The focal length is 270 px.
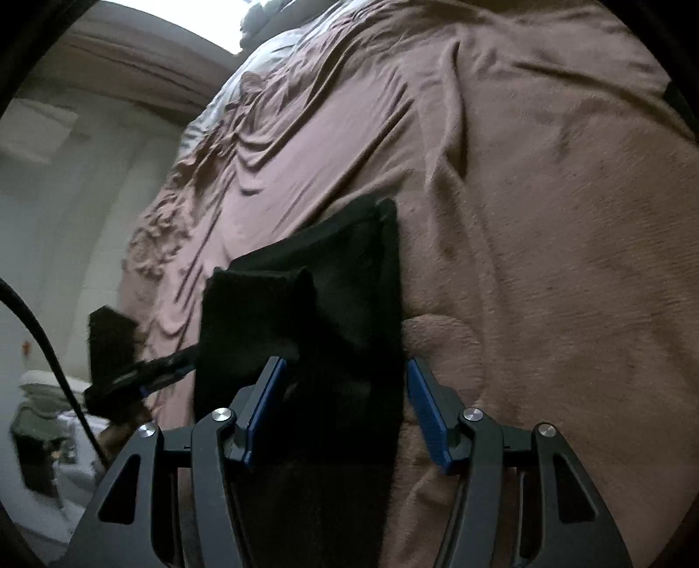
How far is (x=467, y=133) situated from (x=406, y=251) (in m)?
0.112

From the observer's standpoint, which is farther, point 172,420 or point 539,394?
point 172,420

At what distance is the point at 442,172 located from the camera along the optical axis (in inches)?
6.67

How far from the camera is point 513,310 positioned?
0.390 feet

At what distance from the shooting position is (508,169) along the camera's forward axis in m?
0.142

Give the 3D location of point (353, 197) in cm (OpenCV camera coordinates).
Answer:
(0.6, -8.8, 23.3)

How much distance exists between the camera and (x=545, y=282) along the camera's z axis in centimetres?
11.0

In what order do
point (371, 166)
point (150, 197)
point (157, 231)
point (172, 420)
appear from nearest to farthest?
1. point (371, 166)
2. point (172, 420)
3. point (157, 231)
4. point (150, 197)

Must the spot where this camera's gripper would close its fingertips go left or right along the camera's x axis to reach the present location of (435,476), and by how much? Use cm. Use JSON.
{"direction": "right", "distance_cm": 4.4}

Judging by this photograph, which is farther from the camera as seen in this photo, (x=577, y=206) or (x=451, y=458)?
(x=577, y=206)

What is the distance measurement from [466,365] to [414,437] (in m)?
0.048

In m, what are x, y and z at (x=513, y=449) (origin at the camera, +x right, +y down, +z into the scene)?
(0.054, 0.048, 0.068)

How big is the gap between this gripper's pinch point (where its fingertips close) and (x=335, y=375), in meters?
0.035

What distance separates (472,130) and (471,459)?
21.6 centimetres

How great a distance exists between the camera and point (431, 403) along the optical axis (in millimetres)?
91

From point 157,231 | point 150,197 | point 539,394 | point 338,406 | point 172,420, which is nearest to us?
point 539,394

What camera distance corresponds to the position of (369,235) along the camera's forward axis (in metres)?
0.194

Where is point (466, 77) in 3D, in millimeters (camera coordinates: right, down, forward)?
(118, -217, 188)

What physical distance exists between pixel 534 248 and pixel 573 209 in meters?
0.035

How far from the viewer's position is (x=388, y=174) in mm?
215

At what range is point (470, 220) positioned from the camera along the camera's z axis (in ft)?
0.497

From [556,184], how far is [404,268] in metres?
0.112

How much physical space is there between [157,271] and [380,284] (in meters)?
0.888

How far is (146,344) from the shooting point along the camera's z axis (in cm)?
74.3

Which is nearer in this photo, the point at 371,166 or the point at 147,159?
the point at 371,166

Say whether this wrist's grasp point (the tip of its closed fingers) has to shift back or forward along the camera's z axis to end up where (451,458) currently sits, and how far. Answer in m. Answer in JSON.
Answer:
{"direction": "back", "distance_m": 0.061}

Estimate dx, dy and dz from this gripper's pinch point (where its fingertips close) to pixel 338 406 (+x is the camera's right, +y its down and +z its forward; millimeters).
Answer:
(-5, 27, 26)
